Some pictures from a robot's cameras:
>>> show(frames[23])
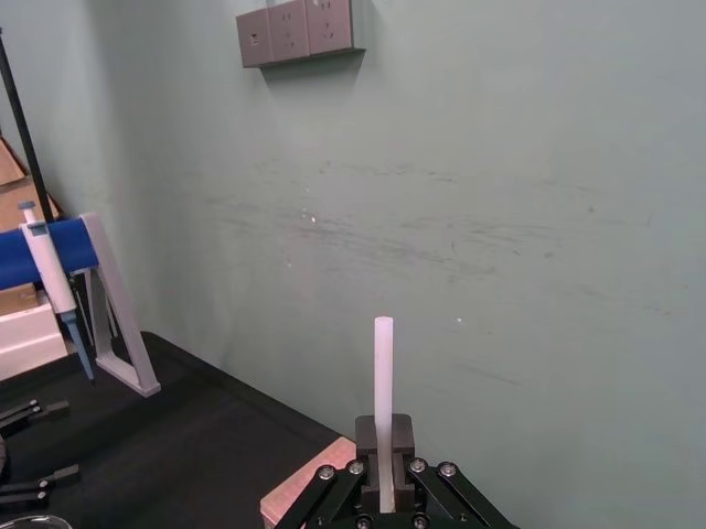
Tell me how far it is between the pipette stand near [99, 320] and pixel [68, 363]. 12.3 centimetres
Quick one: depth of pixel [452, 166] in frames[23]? 65.6 centimetres
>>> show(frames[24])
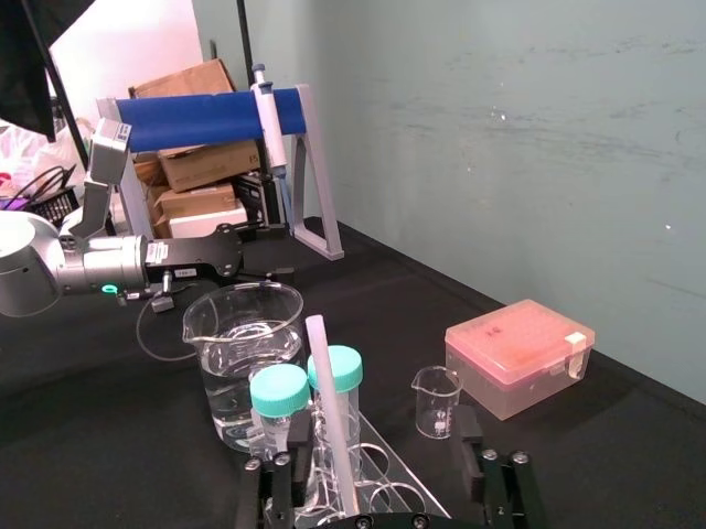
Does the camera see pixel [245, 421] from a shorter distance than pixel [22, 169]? yes
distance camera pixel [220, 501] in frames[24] 32.1 centimetres
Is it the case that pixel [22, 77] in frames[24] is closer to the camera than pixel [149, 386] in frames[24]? no
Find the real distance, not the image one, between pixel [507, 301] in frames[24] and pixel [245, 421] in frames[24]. 72.8 centimetres
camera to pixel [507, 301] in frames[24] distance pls 94.0 centimetres
